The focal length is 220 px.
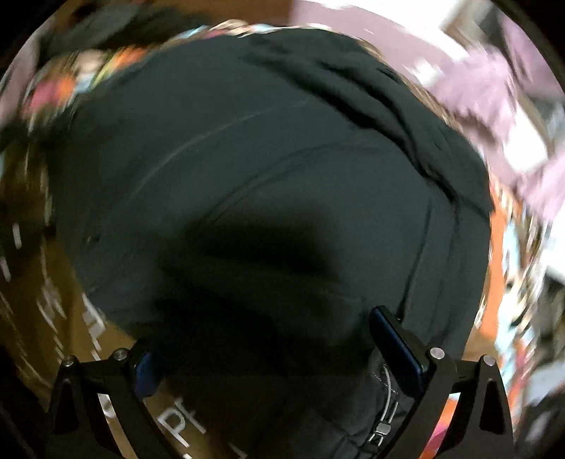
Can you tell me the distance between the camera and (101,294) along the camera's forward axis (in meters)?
0.098

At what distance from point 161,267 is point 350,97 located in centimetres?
26.4

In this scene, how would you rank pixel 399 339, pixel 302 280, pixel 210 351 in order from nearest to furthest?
pixel 399 339 → pixel 210 351 → pixel 302 280

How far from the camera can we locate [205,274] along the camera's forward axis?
114mm

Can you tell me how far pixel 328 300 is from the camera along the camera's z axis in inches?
4.78

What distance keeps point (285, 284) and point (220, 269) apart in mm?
37

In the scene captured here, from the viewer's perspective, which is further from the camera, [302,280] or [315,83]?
[315,83]

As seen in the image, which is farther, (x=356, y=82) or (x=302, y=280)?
(x=356, y=82)

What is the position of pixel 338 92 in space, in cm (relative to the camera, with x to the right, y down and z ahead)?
(7.3, -18.6, 20.7)

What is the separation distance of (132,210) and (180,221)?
0.038m

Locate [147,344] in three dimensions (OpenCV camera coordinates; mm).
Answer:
(-58, 44, 76)

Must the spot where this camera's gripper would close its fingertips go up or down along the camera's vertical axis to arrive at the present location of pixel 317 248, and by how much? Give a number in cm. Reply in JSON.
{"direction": "up", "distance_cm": 3.5}

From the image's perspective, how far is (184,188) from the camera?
128 millimetres

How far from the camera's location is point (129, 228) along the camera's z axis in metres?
0.114

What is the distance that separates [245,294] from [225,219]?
4.5 centimetres

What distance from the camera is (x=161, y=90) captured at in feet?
0.478

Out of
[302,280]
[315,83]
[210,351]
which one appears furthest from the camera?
[315,83]

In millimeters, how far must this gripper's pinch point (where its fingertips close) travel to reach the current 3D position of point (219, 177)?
91

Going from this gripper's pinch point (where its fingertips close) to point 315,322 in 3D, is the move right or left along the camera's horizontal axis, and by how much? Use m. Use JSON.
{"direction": "right", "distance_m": 0.020}

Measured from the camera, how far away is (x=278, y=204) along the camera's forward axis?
0.133 meters

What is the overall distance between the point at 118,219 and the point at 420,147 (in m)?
0.317

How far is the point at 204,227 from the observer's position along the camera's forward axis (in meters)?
0.123

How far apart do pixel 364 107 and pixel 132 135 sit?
9.79 inches

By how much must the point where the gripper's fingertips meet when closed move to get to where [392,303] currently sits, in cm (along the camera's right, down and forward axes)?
(7.7, 0.3, 0.1)

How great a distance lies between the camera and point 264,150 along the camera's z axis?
152 mm

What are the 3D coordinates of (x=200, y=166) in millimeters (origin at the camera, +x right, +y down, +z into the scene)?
(-54, -55, 135)
